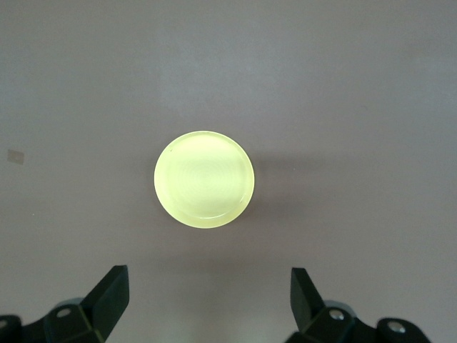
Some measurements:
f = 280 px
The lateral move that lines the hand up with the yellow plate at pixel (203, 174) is 1.4 inches left.
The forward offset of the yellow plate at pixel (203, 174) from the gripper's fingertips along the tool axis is 14.3 inches.
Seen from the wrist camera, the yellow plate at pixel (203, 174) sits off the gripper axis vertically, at 0.5 inches up.
